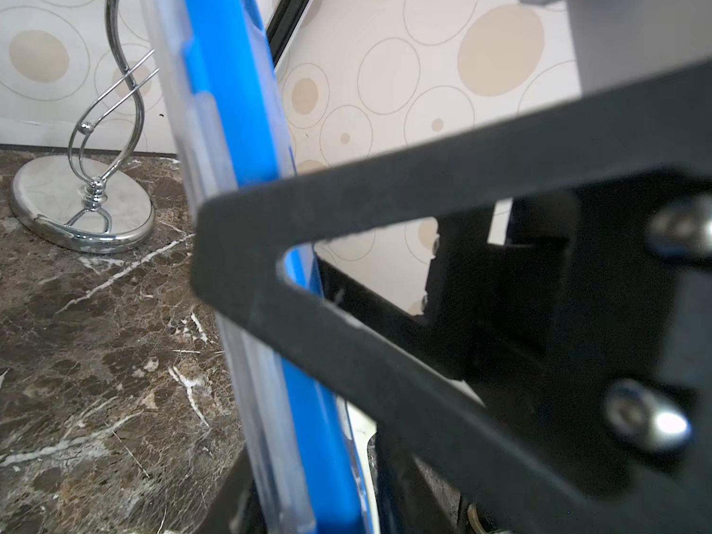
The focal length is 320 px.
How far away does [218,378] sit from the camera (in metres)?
0.347

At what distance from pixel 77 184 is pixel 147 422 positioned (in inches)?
11.01

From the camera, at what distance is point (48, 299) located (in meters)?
0.275

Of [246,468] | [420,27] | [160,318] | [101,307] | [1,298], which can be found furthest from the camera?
[420,27]

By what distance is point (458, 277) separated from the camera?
112 millimetres

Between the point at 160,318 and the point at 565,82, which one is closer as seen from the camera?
the point at 160,318

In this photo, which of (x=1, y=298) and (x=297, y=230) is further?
(x=1, y=298)

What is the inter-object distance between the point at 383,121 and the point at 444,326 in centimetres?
49.1

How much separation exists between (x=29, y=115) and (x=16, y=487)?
0.416 m

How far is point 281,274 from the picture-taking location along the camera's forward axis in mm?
47

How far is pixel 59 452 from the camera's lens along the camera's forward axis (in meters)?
0.221

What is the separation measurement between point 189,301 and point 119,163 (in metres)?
0.179

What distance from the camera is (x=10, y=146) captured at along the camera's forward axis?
1.162ft

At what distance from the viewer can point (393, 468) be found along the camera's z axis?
0.251ft

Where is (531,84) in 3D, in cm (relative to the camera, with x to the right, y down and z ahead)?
(23.2, -23.1, 45.6)

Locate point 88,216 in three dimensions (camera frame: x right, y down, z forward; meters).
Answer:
(-0.309, -0.054, 0.334)

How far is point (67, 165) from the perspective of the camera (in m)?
0.356

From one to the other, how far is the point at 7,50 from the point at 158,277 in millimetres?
286

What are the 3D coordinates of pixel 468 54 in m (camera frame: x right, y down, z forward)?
(0.157, -0.286, 0.474)

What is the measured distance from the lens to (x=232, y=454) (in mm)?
309

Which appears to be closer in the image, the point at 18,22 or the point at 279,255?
the point at 279,255

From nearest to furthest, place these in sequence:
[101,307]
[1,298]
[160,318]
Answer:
[1,298]
[101,307]
[160,318]
